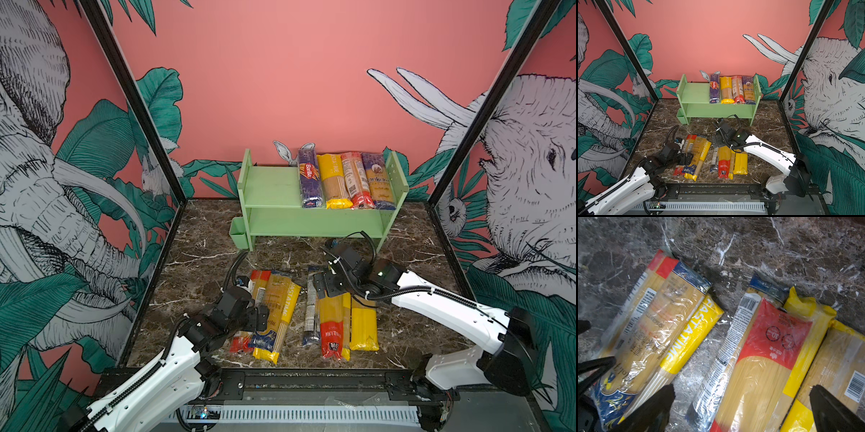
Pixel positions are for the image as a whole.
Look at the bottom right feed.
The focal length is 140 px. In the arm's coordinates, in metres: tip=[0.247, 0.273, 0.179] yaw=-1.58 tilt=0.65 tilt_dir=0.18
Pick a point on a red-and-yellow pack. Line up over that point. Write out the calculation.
Red-and-yellow pack: pixel (761, 356)
Going straight down, the gripper lands at: (750, 364)
Error right in the image ≈ 0.016 m
Error up in the image ≈ 0.010 m
Image right, in the arm's axes = (cos(yaw), sin(yaw)) = (cos(-1.58), sin(-1.58)) = (-0.009, -1.000)
Image up, in the arm's axes = (-sin(yaw), cos(yaw)) = (1.000, -0.009)
Move = error right · image right + error up · image up = 0.016 · (-0.009, -1.000) + 0.010 · (1.000, -0.009) = (0.010, -0.016) m
Target = tip + move = (0.247, 0.273) + (0.010, -0.016) = (0.257, 0.257) m
Distance to move = √(0.010² + (-0.016)²) = 0.019 m
Lined up before moving (within 0.02 m)? 0.019 < 0.02, so yes
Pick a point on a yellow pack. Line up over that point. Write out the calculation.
Yellow pack: pixel (844, 361)
Going straight down, the gripper lands at: (750, 364)
Error right in the image ≈ 0.146 m
Error up in the image ≈ 0.001 m
Image right, in the arm's axes = (cos(yaw), sin(yaw)) = (cos(-1.58), sin(-1.58)) = (-0.009, -1.000)
Image up, in the arm's axes = (-sin(yaw), cos(yaw)) = (1.000, -0.009)
Move = error right · image right + error up · image up = 0.146 · (-0.009, -1.000) + 0.001 · (1.000, -0.009) = (0.000, -0.146) m
Target = tip + move = (0.247, 0.273) + (0.000, -0.146) = (0.247, 0.127) m
Distance to move = √(0.000² + (-0.146)²) = 0.146 m
Lined up before moving (within 0.02 m)? 0.146 ≥ 0.02, so no
